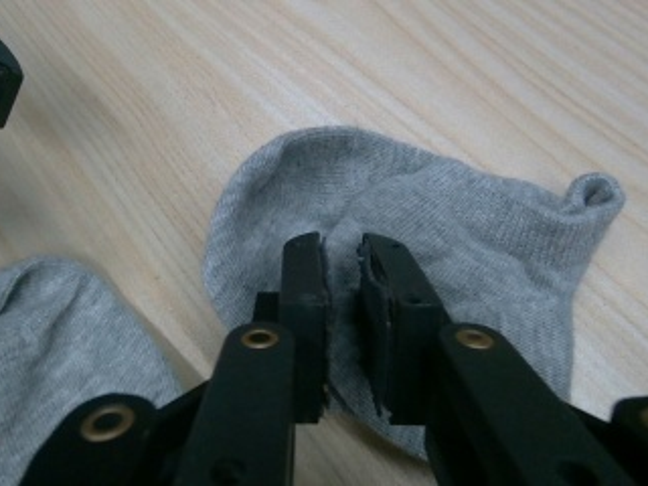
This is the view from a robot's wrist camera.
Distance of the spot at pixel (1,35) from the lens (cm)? 14.5
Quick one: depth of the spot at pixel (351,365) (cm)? 8.5
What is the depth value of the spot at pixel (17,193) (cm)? 12.4
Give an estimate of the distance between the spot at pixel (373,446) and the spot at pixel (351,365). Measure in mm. 33
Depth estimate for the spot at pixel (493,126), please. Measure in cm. 14.2
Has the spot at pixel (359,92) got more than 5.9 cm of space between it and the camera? Yep
